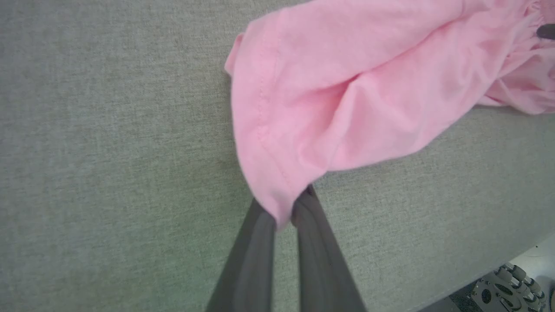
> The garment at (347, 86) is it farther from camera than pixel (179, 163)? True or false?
True
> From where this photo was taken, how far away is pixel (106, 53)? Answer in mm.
113 mm
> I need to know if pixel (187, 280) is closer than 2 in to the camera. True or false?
False
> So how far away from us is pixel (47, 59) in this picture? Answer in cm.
11 cm
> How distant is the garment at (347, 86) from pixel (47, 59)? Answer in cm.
17 cm
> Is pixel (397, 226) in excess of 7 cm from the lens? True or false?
True
